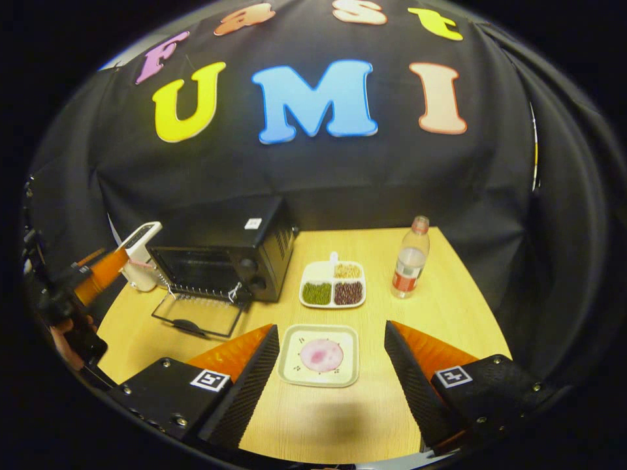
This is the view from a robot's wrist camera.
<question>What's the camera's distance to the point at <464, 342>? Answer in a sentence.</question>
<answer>The estimated depth of the point at <464, 342> from the camera is 0.292 metres.</answer>
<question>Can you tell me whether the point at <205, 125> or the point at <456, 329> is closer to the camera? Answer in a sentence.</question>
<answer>Out of the point at <205, 125> and the point at <456, 329>, closest to the camera is the point at <456, 329>.</answer>
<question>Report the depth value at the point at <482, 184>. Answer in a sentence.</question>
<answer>In camera coordinates, the point at <482, 184> has a depth of 0.461 metres.</answer>
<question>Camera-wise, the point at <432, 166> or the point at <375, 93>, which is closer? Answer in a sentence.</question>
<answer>The point at <432, 166> and the point at <375, 93> differ in depth, and the closer of them is the point at <375, 93>.</answer>
